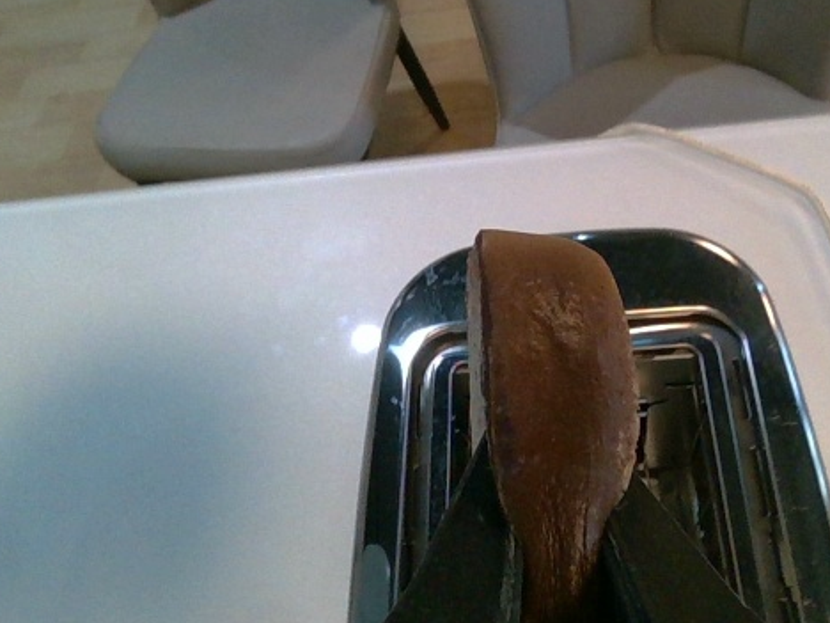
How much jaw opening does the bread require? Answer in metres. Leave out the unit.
0.019
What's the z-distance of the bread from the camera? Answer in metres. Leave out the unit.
0.082
